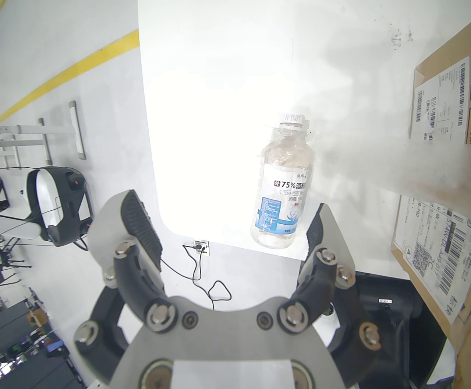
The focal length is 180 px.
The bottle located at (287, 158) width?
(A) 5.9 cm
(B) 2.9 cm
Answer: A
